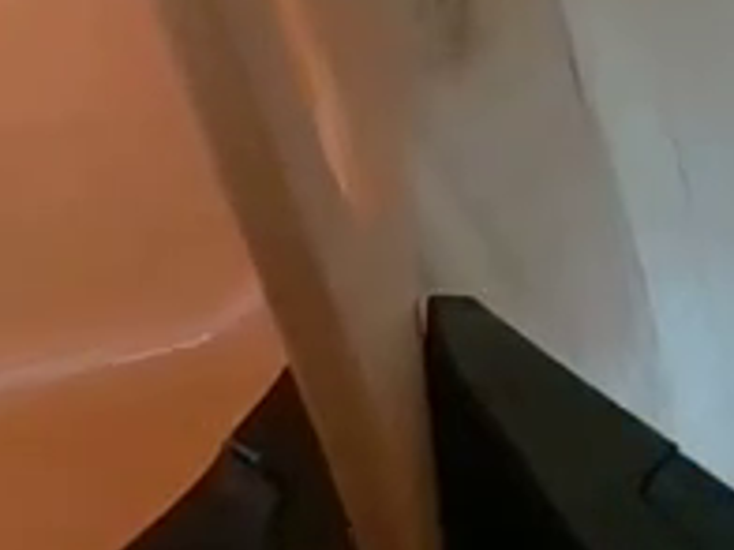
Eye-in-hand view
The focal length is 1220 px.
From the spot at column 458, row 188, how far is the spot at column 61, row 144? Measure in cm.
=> 6.7 cm.
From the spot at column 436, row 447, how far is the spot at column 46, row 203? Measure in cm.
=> 12.7 cm.
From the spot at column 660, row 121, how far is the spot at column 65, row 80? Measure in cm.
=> 9.7 cm.
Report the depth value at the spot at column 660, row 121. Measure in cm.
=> 19.9 cm.
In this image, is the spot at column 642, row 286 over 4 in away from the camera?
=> Yes.
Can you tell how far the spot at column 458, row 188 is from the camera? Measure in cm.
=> 20.6 cm.
